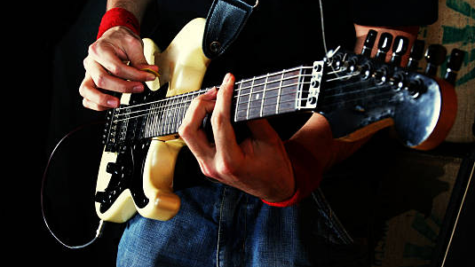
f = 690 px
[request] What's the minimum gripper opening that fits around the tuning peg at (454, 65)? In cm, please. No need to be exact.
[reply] 2 cm
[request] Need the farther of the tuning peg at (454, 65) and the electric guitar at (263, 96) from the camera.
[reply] the electric guitar
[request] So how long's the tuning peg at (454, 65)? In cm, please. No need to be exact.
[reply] 5 cm
